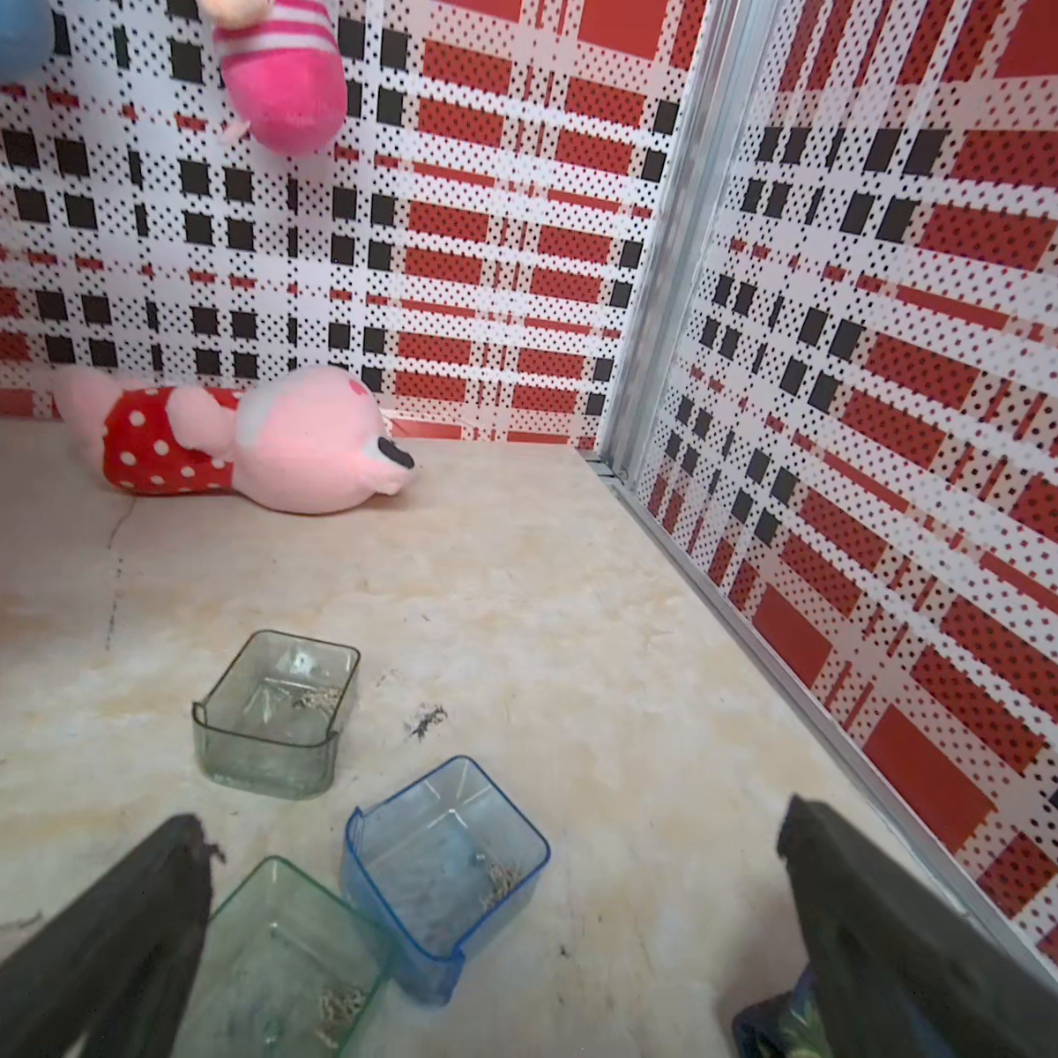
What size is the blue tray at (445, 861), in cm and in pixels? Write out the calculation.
Actual size ≈ 6.3 cm
Edge pixels: (373, 805), (495, 935)
Size in pixels = √((495 − 373)² + (935 − 805)²) = 178 px
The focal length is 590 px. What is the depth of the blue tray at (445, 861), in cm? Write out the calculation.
Distance from the camera = focal length × actual size / size in pixels = 590 × 6.3 / 178 = 20.9 cm
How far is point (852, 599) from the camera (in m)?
0.384
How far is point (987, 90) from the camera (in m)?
0.311
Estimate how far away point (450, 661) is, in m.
0.316
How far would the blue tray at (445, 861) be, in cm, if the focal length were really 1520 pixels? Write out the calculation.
Distance from the camera = focal length × actual size / size in pixels = 1520 × 6.3 / 178 = 53.8 cm
